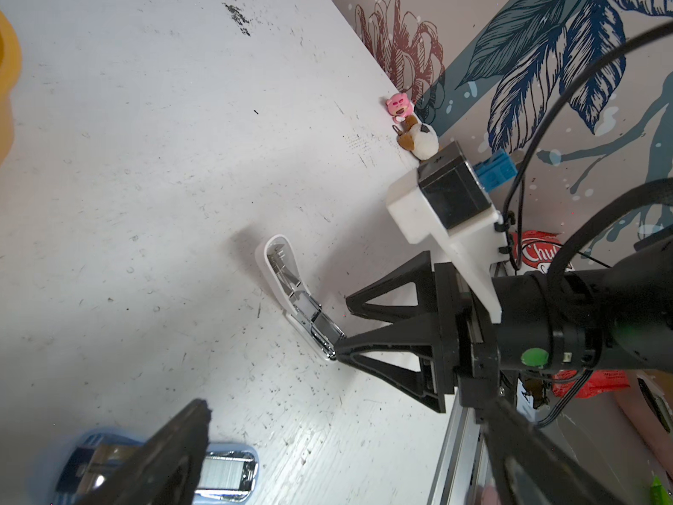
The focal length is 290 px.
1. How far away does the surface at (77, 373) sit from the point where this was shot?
The surface at (77, 373) has a depth from the camera of 15.8 centimeters.
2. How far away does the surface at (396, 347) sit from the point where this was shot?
The surface at (396, 347) has a depth from the camera of 17.5 centimeters.
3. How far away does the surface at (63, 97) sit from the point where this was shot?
The surface at (63, 97) has a depth from the camera of 20.9 centimeters.
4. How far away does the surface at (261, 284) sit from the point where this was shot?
The surface at (261, 284) has a depth from the camera of 23.7 centimeters.
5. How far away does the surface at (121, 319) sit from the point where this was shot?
The surface at (121, 319) has a depth from the camera of 17.8 centimeters.
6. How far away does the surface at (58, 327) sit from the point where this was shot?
The surface at (58, 327) has a depth from the camera of 16.1 centimeters.
